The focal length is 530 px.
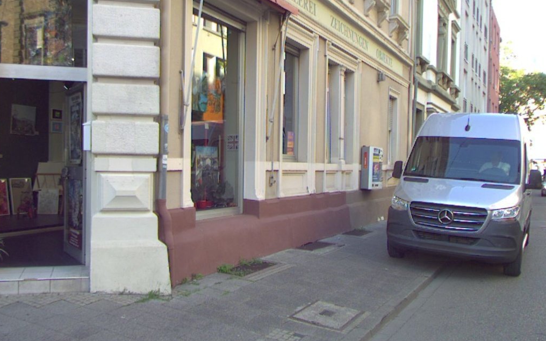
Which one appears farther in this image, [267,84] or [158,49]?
[267,84]

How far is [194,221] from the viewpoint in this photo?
6731 mm

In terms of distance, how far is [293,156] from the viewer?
1037 centimetres

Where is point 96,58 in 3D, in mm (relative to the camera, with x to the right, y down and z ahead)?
(-1921, -1173, 5658)

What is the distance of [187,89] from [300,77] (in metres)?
3.27

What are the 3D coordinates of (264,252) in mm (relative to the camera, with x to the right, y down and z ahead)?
(-136, 1212, 8262)

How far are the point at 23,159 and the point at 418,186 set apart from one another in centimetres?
790

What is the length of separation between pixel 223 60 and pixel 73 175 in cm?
316

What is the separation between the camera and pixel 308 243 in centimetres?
965

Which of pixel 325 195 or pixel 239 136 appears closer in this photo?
pixel 239 136

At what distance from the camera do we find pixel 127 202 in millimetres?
5796

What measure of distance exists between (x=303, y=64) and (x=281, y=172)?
91.8 inches

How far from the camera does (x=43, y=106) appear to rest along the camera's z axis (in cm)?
1072

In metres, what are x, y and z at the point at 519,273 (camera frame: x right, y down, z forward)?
(3.72, 1.51, 8.52)

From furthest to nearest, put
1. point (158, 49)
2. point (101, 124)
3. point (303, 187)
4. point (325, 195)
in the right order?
point (325, 195)
point (303, 187)
point (158, 49)
point (101, 124)

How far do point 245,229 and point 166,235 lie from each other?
1942 millimetres

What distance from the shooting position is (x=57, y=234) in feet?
27.9

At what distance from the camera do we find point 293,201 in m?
9.55

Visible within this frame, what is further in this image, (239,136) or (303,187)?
(303,187)

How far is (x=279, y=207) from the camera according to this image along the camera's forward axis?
9.05 m

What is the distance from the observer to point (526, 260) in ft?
32.2

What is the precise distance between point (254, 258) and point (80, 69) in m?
3.58

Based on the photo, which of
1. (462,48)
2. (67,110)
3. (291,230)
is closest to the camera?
(67,110)
